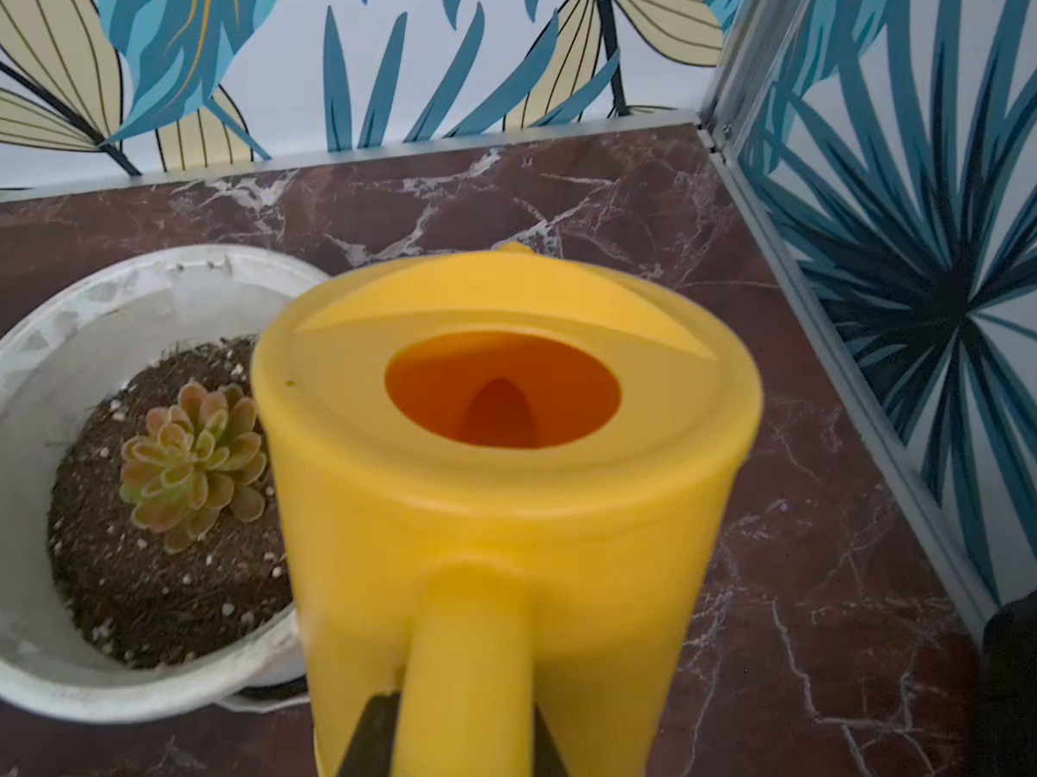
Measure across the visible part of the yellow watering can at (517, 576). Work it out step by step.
Real span ≈ 7.1 cm
Edges: (299, 614), (713, 543)
Apparent span = √((713 − 299)² + (614 − 543)²) = 420 px
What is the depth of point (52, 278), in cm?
42.1
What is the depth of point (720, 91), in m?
0.52
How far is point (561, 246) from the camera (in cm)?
44.1
